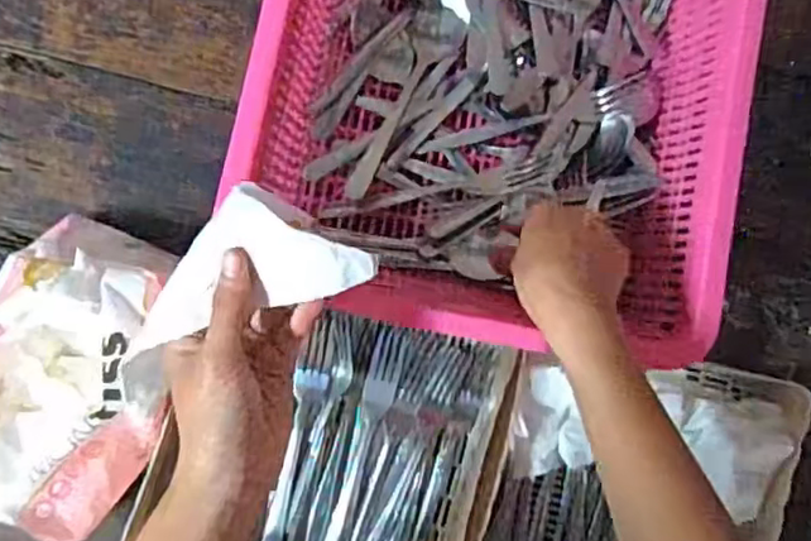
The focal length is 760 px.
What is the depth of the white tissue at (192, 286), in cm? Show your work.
Endpoints: (126, 353), (377, 269)
Physical size ≈ 12.7 cm
Apparent size = √((377 - 126)² + (353 - 269)²) = 265 px
Depth = focal length · physical size / apparent size = 760 · 12.7 / 265 = 36.4 cm
